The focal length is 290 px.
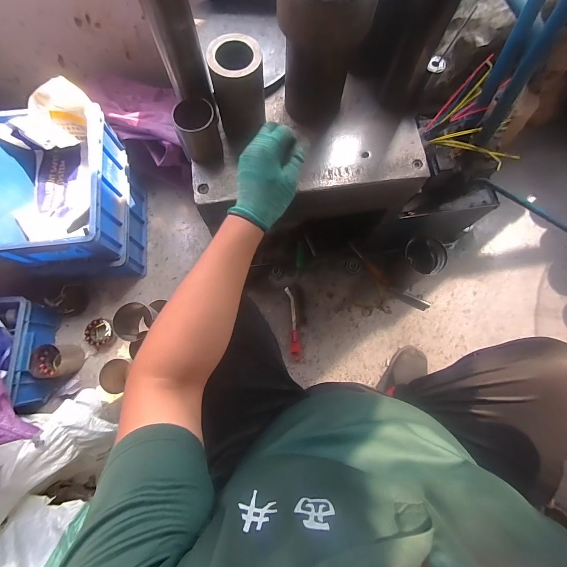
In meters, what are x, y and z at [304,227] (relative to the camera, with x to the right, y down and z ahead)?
(0.067, -0.183, 0.935)

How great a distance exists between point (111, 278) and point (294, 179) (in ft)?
2.62

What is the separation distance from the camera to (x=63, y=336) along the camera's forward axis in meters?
0.92

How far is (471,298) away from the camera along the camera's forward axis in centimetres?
96.2

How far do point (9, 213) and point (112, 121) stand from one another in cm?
38.1

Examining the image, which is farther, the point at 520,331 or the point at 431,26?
the point at 520,331

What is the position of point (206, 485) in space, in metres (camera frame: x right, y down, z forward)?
(-0.072, 0.187, 0.268)

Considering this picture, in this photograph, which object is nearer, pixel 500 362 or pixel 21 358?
pixel 500 362

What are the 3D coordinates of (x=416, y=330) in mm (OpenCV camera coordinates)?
(430, 151, 931)

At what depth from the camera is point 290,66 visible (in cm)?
50.4

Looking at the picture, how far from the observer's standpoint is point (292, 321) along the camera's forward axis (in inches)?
36.32

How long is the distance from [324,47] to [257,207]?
289 millimetres

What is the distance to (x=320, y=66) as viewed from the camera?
1.569 feet

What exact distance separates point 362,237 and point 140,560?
0.88 m

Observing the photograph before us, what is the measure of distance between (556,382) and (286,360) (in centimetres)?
63.2

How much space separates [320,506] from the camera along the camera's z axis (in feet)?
0.76

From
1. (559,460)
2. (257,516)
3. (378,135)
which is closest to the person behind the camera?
(257,516)

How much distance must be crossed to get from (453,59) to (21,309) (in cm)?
125.1

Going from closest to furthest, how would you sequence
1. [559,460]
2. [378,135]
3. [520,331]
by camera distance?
[559,460], [378,135], [520,331]

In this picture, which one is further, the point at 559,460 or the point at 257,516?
the point at 559,460

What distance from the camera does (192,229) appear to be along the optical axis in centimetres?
98.5

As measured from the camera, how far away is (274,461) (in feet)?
1.03

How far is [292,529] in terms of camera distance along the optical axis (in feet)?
0.70
